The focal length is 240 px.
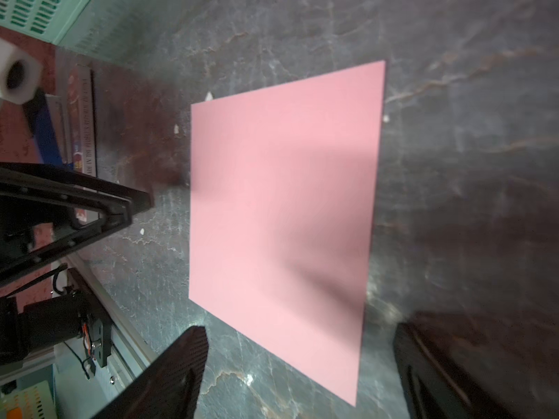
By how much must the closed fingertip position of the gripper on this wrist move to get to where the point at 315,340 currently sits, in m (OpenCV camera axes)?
(0.011, 0.015, 0.027)

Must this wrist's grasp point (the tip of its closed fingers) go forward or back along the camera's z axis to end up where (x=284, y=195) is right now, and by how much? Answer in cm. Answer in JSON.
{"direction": "forward", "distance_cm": 3.5}

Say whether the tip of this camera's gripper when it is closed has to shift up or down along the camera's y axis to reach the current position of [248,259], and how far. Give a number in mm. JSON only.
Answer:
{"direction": "up", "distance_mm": 19}

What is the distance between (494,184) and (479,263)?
2.6cm

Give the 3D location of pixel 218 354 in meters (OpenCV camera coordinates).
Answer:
(-0.045, 0.100, 0.181)

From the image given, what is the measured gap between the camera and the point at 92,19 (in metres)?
0.325

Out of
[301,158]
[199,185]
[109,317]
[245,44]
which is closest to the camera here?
[301,158]

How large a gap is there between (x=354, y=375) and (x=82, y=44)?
50.0 cm

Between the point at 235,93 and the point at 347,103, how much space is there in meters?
0.080

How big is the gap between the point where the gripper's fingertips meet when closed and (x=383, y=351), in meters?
0.038

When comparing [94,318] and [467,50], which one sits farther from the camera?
[94,318]

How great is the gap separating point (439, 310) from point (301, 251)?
2.56 inches

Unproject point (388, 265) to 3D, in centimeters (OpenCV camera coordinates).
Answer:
(4.6, 2.2, 9.6)

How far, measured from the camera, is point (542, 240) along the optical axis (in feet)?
0.216

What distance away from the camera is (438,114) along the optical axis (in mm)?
81

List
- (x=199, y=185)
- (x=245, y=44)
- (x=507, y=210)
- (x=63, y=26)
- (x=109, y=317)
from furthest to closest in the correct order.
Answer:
1. (x=63, y=26)
2. (x=109, y=317)
3. (x=199, y=185)
4. (x=245, y=44)
5. (x=507, y=210)

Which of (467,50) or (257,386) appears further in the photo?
(257,386)

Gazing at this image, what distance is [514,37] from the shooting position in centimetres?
6.7

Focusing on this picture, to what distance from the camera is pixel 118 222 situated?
0.160 m

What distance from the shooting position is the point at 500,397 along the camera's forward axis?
0.075m

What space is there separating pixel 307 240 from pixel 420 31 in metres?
0.095

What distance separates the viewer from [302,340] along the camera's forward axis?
0.129 metres

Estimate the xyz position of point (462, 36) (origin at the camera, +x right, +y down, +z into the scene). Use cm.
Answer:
(6.3, -5.6, 7.5)

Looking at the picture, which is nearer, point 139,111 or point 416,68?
point 416,68

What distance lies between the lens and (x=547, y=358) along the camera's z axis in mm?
67

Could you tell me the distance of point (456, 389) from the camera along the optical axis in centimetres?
6.2

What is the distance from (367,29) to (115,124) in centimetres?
30.3
